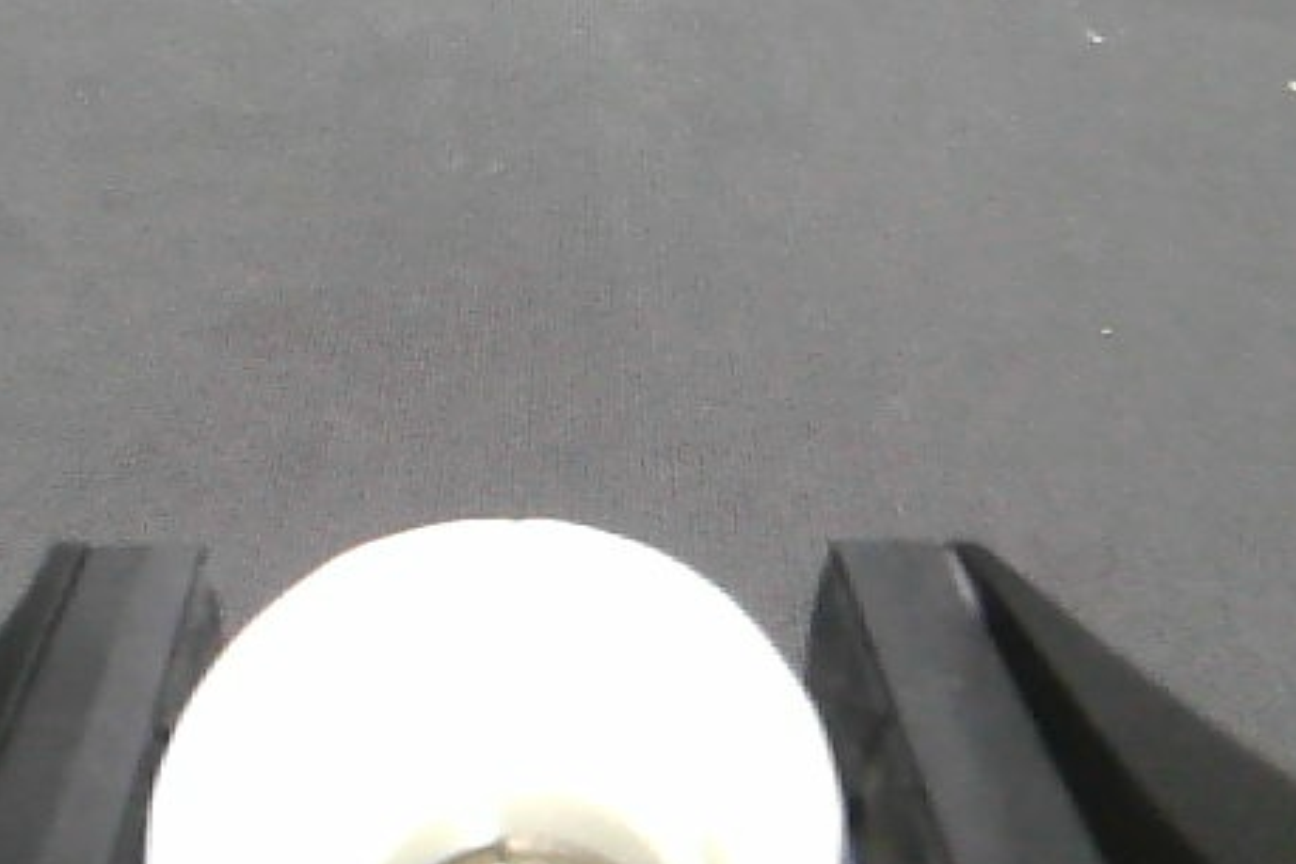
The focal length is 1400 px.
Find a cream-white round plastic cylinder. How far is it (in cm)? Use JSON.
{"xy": [467, 687], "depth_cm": 10.8}
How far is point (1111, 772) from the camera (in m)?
0.081
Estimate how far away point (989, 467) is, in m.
0.492
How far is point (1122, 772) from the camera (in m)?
0.080
